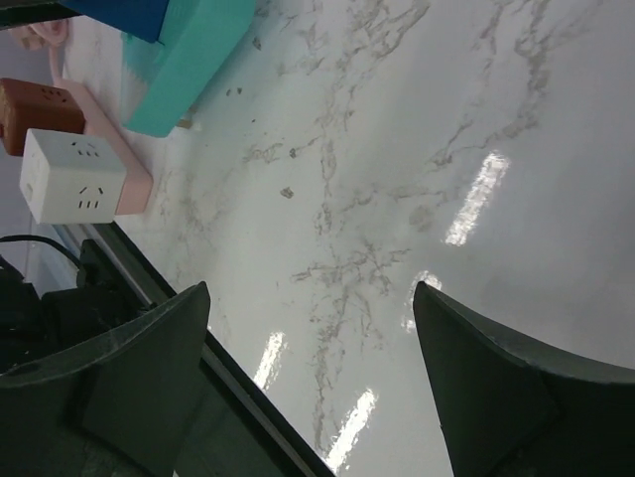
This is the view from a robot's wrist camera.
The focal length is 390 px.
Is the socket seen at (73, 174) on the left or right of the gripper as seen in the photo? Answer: left
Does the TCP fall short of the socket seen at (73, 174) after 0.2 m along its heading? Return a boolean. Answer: false
